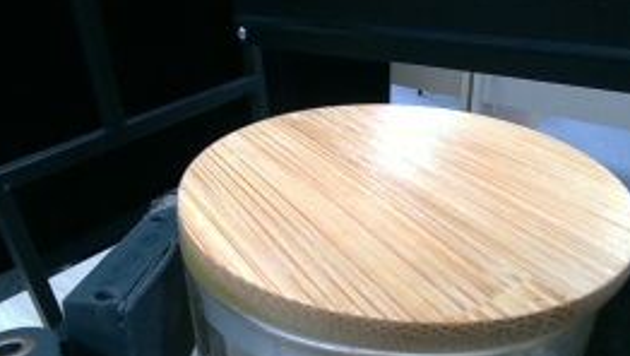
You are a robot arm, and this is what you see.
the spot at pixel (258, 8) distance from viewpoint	36.7 cm.
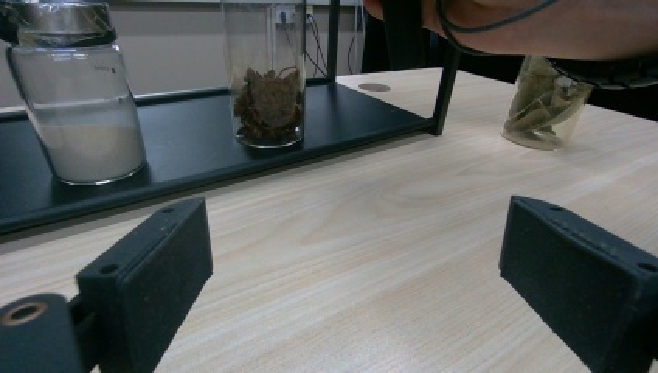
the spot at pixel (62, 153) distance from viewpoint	21.0 cm.
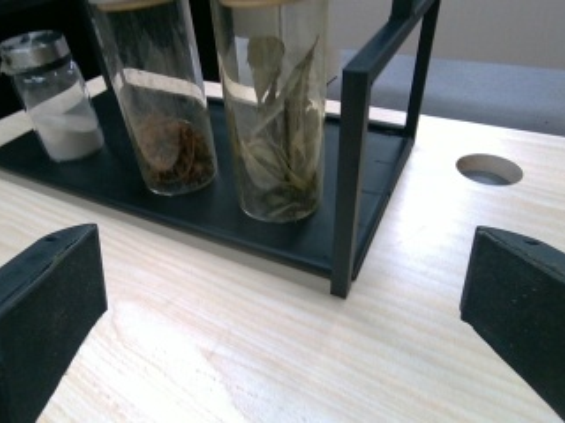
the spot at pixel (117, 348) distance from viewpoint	21.1 cm.
